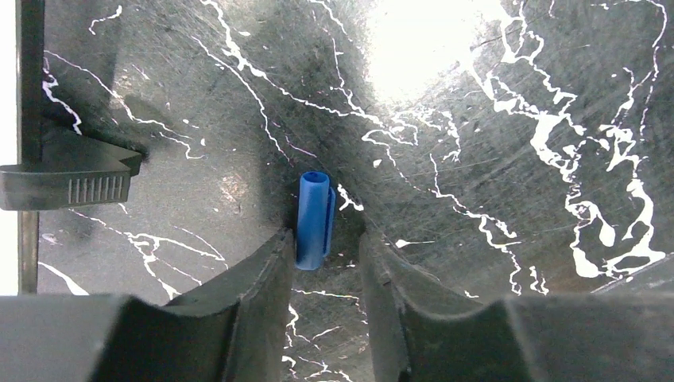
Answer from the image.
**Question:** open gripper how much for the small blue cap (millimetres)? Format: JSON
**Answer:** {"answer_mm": 15}

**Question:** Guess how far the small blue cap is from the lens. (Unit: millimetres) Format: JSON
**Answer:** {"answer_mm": 136}

